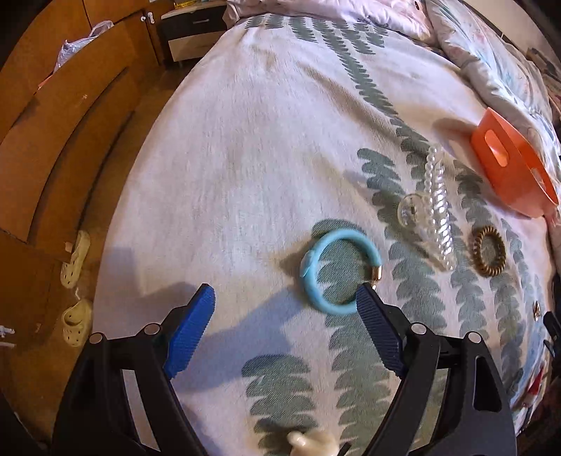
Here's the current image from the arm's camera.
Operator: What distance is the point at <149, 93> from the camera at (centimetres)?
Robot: approx. 90.4 centimetres
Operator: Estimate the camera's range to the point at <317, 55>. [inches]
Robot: approx. 10.9 inches
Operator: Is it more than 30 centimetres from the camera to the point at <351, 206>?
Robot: no
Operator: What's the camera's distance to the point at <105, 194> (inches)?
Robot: approx. 26.1 inches
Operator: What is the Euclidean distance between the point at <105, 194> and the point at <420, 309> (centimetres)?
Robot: approx. 100.5 centimetres
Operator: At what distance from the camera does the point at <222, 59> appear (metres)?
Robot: approx. 0.281 metres
